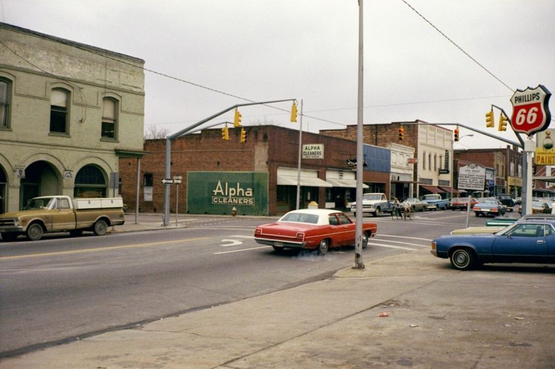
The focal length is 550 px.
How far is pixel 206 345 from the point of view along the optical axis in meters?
7.09

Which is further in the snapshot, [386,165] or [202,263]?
[386,165]

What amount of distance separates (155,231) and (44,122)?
7460 mm

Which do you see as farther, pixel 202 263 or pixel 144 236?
pixel 144 236

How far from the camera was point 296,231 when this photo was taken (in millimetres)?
16719

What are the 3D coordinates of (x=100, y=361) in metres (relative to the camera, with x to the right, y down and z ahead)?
(-2.08, 2.08, 6.42)

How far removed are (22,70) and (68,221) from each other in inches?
303

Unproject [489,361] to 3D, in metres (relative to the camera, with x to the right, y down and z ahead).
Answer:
(2.33, 1.95, 6.02)

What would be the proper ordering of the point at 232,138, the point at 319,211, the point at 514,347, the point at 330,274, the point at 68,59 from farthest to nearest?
the point at 232,138
the point at 68,59
the point at 319,211
the point at 330,274
the point at 514,347

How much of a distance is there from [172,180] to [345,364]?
2610 cm

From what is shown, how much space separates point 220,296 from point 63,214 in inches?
549

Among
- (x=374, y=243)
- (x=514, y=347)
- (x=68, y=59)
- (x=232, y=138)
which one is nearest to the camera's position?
(x=514, y=347)

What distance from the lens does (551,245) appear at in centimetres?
1323

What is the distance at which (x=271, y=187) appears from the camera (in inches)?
1779

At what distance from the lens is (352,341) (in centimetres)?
702

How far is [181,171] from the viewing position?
165ft

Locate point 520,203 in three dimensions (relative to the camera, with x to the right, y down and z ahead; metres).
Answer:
(32.83, 2.52, 74.06)

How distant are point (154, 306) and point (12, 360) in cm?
351

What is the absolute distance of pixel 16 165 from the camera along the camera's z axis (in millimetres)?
24969

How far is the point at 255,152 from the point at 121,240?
25188mm

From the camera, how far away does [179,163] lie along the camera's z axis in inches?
1983

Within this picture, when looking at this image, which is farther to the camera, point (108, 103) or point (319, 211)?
point (108, 103)

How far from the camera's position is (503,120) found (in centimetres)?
3005
